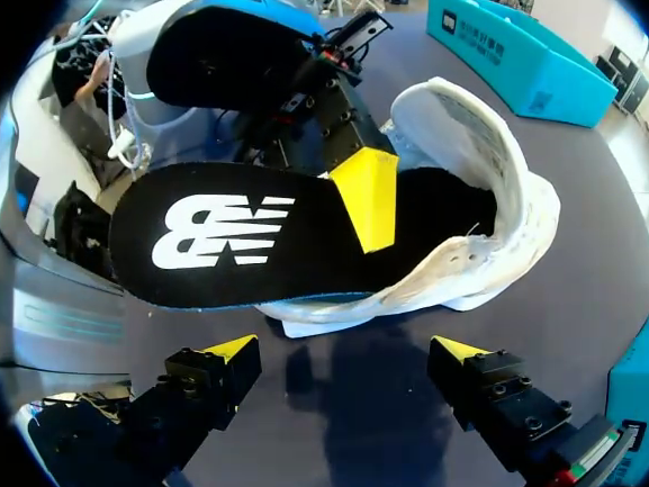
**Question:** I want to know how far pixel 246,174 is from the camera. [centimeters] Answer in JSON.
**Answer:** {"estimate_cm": 7.5}

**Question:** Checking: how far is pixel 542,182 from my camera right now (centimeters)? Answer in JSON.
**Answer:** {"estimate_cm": 14.0}

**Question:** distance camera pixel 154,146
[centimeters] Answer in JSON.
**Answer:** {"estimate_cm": 36.5}

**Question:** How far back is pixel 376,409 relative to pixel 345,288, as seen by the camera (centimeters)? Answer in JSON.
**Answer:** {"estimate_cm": 6.8}

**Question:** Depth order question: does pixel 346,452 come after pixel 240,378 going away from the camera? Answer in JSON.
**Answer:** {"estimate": true}

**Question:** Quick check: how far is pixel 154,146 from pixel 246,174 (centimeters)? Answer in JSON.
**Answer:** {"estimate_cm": 47.3}

